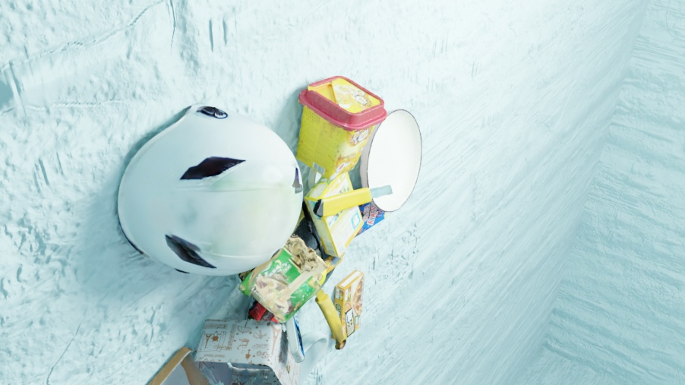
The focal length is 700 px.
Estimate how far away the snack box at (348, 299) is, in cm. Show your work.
Edge pixels: (351, 272), (346, 337)
Actual size across the line of sight ≈ 13.9 cm
Size in pixels = √((351 − 346)² + (337 − 272)²) = 65 px
Distance from the camera = focal length × actual size ÷ size in pixels = 700 × 13.9 ÷ 65 = 149.7 cm
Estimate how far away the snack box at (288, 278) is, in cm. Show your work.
Edge pixels: (252, 317), (322, 259)
Actual size across the line of sight ≈ 13.9 cm
Size in pixels = √((322 − 252)² + (317 − 259)²) = 91 px
Distance from the camera = focal length × actual size ÷ size in pixels = 700 × 13.9 ÷ 91 = 106.9 cm
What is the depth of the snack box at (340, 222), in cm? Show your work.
Edge pixels: (320, 181), (343, 254)
Actual size across the line of sight ≈ 12.8 cm
Size in pixels = √((343 − 320)² + (254 − 181)²) = 77 px
Distance from the camera = focal length × actual size ÷ size in pixels = 700 × 12.8 ÷ 77 = 116.4 cm
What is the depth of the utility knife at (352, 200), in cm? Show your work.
Edge pixels: (313, 211), (392, 189)
Actual size across the line of sight ≈ 13.7 cm
Size in pixels = √((392 − 313)² + (211 − 189)²) = 82 px
Distance from the camera = focal length × actual size ÷ size in pixels = 700 × 13.7 ÷ 82 = 117.0 cm
